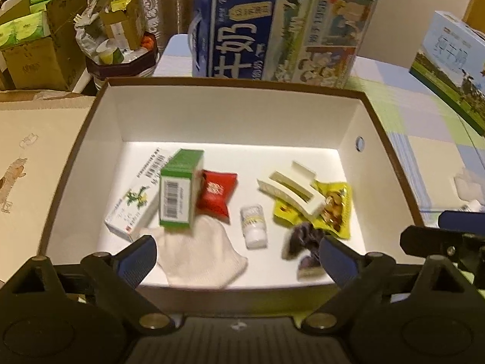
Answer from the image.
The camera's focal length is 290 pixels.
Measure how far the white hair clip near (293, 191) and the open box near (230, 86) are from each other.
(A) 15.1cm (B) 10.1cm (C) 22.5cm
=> A
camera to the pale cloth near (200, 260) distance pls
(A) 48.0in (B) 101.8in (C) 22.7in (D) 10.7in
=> D
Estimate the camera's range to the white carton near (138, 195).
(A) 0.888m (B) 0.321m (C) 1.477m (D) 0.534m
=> B
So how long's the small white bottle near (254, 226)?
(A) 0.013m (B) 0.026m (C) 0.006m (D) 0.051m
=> D
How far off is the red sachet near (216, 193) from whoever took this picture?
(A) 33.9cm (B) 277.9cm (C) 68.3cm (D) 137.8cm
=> A
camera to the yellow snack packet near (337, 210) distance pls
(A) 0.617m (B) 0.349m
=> B
